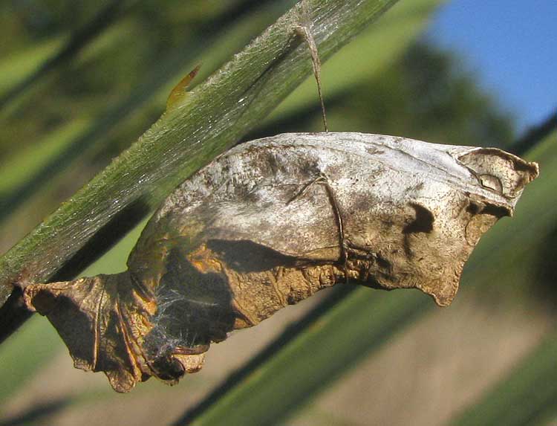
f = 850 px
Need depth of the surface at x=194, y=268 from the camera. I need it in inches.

Roughly 1.9 inches.

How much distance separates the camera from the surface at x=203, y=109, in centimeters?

Depth: 5.1 centimeters.

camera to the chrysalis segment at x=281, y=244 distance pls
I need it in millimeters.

Approximately 47 millimeters.

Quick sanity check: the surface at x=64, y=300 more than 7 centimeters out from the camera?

No.

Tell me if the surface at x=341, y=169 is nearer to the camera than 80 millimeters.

Yes.

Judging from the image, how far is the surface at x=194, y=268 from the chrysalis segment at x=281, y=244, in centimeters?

0.5 centimeters

